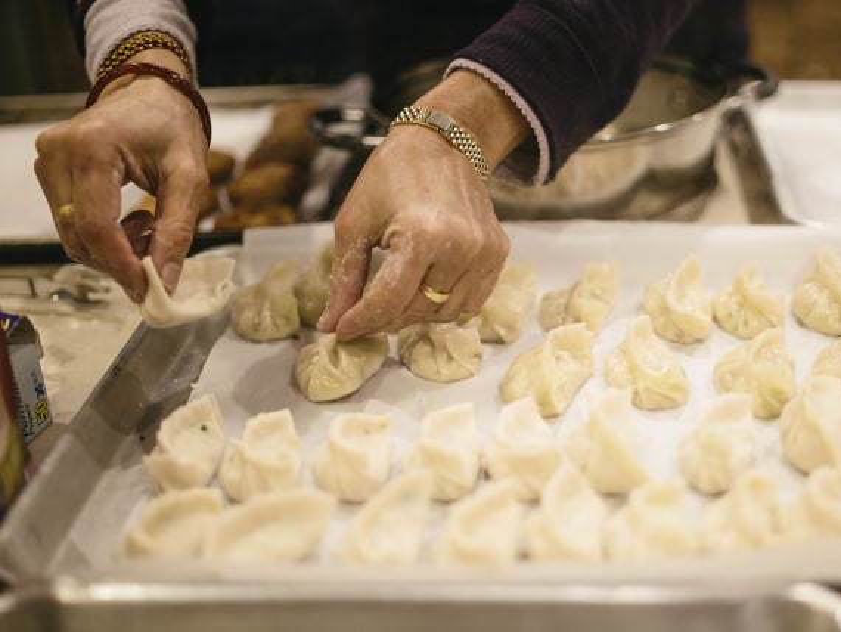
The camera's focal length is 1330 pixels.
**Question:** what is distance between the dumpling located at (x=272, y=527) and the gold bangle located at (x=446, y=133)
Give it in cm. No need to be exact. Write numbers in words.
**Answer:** twenty-five centimetres

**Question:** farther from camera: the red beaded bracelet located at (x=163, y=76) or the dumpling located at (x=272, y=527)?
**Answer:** the red beaded bracelet

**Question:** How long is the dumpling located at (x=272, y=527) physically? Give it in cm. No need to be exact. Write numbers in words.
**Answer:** seven centimetres

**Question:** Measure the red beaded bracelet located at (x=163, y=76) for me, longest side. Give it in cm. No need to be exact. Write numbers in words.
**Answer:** six centimetres

